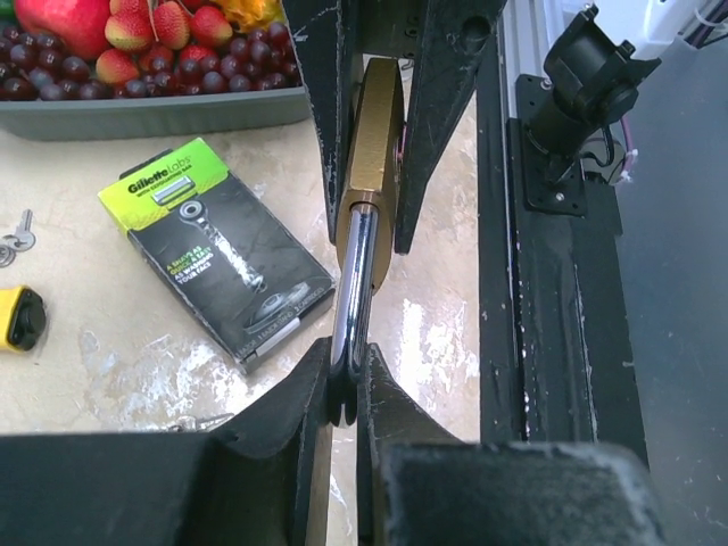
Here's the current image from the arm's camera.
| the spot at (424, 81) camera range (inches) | 4.9 |
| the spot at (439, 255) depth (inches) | 17.3 |
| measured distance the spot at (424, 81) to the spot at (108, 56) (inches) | 16.8 |
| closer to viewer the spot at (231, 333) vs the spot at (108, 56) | spot at (231, 333) |
